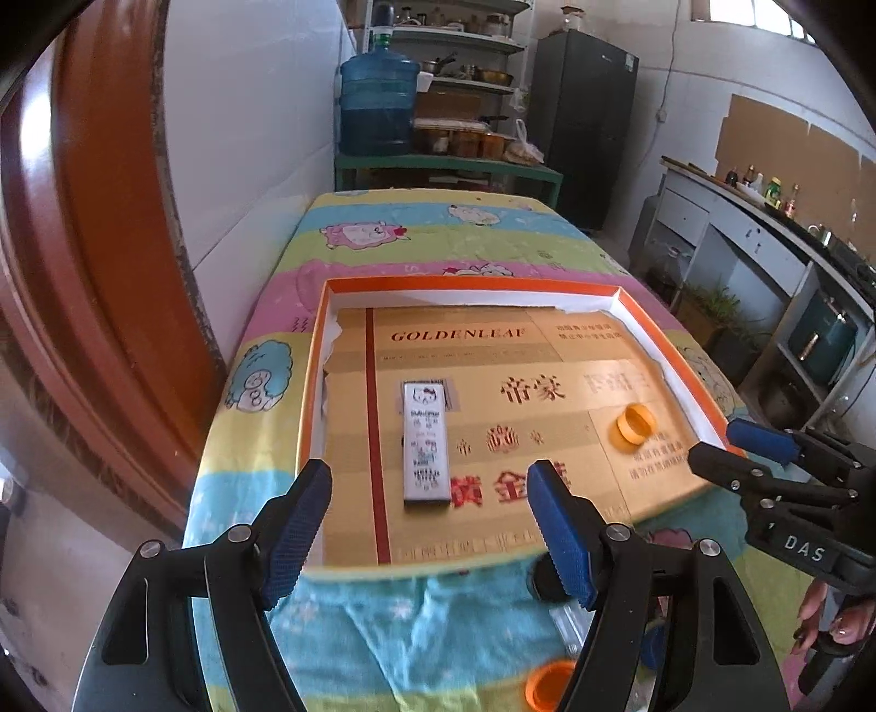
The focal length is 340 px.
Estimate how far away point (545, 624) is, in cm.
12.8
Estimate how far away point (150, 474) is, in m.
0.20
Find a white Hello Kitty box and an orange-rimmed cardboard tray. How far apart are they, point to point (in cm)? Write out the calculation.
White Hello Kitty box: at (424, 443), depth ≈ 18.6 cm
Orange-rimmed cardboard tray: at (471, 284), depth ≈ 29.5 cm
Difference in the image plane ≈ 12.6 cm
Depth difference = 29.5 - 18.6 = 10.9 cm
Total distance = sqrt(difference in the image plane^2 + depth difference^2) = sqrt(12.6^2 + 10.9^2) = 16.7 cm
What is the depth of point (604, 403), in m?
0.23
